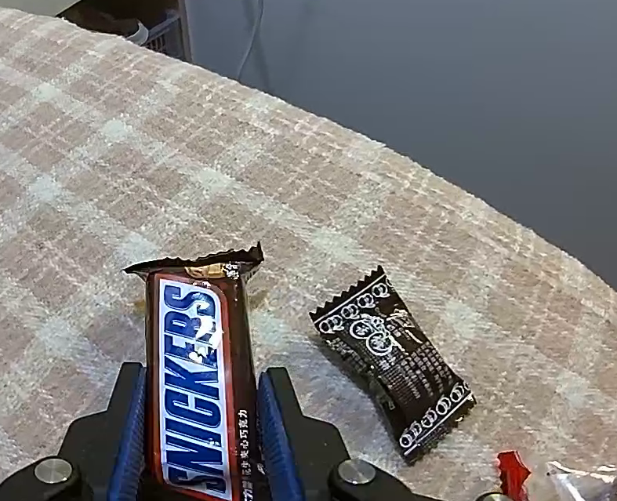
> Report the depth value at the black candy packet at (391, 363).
12.9 centimetres, roughly.
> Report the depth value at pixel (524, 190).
62.7 centimetres, roughly.
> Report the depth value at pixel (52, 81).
19.4 centimetres, roughly.
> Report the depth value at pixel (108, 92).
19.3 centimetres, roughly.
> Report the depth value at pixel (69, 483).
6.6 centimetres, roughly.
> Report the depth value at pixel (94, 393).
12.3 centimetres, roughly.
